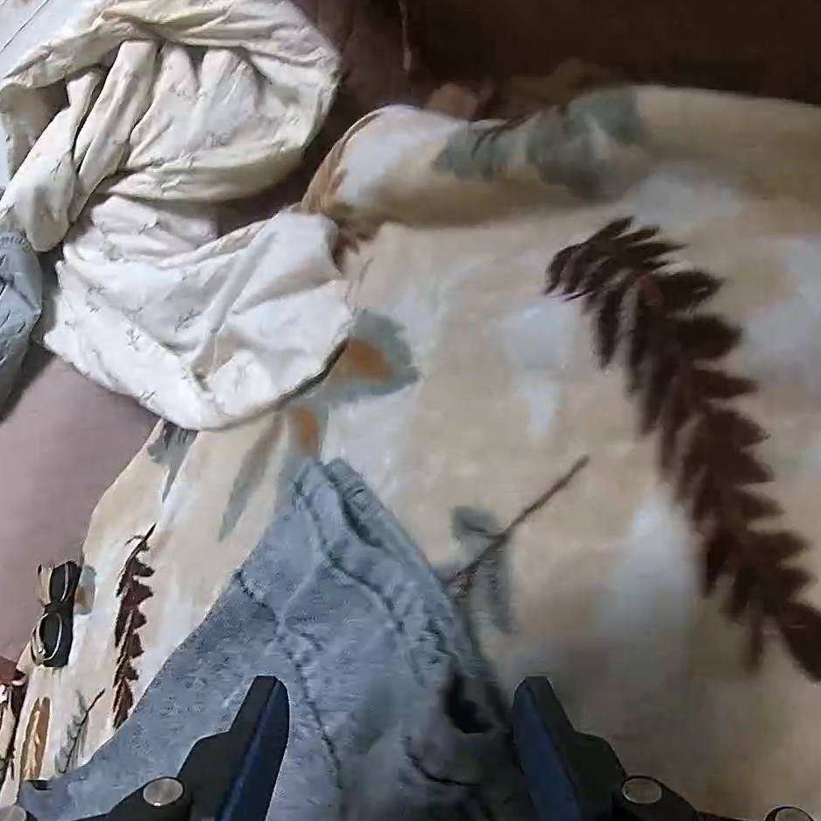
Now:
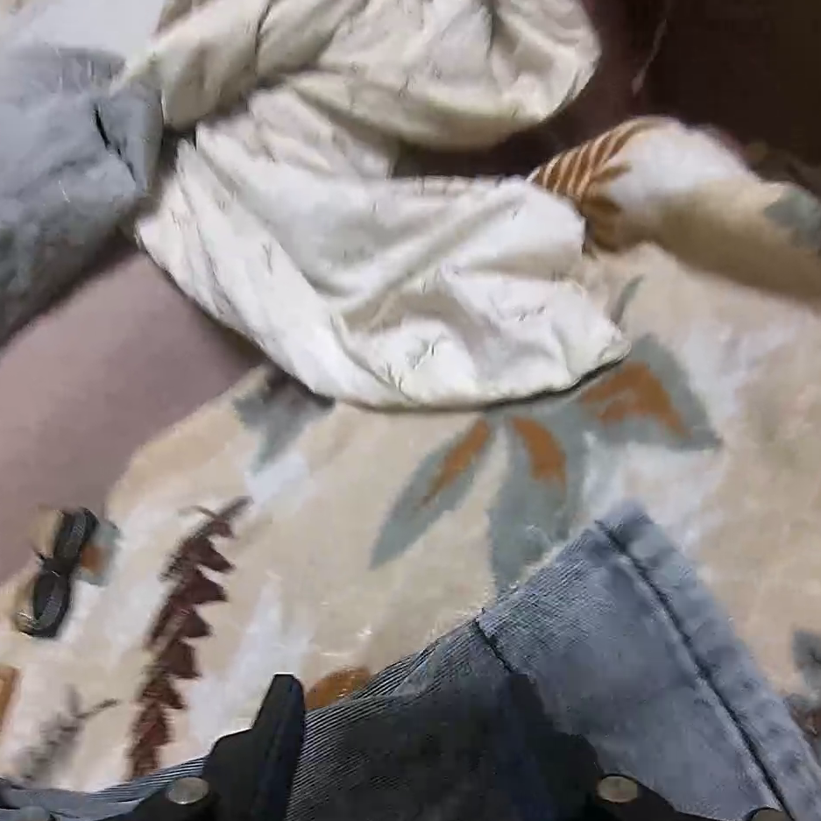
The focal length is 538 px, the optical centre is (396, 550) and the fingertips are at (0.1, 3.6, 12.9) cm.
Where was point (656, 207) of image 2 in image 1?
[369, 195]
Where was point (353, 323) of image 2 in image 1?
[202, 368]
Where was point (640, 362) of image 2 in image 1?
[358, 333]
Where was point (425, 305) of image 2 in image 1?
[232, 341]
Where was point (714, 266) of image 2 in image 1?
[433, 220]
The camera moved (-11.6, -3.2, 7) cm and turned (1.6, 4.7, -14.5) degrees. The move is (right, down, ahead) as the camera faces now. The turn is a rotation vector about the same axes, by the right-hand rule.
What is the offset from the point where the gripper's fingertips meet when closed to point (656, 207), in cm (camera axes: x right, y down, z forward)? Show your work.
Match in image 1: (369, 195)
Lens distortion: too large to triangulate
Depth ~ 20.7 cm
Right of the camera ~ 13.1 cm
Down from the camera ~ -17.3 cm
From the fingertips = (right, down, depth) - fingertips = (13.1, -17.3, 20.7) - (0.1, 3.6, 12.9) = (13.0, -20.9, 7.8) cm
Would the fingertips close on that exact spot? no
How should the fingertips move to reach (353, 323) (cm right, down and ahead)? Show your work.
Match in image 1: (202, 368)
Lens distortion: too large to triangulate
Depth ~ 28.9 cm
Right of the camera ~ -2.5 cm
Down from the camera ~ -13.0 cm
From the fingertips = (right, down, depth) - fingertips = (-2.5, -13.0, 28.9) - (0.1, 3.6, 12.9) = (-2.6, -16.6, 16.0) cm
Would the fingertips close on that exact spot? no
